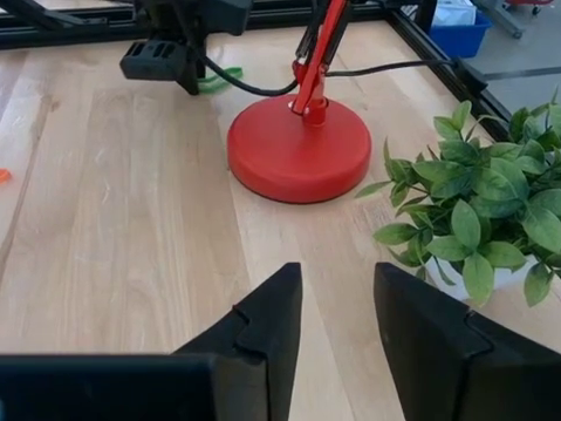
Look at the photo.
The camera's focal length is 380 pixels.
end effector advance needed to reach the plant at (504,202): 86 millimeters
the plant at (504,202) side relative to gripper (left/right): right
